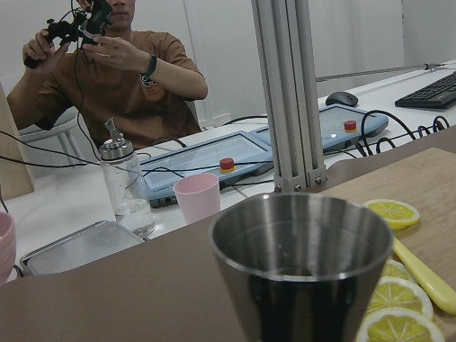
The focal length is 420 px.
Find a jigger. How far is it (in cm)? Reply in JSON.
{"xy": [302, 256], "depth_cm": 18.7}
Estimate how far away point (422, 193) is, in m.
0.48
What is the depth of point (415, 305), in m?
0.31
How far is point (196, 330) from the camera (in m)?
0.35
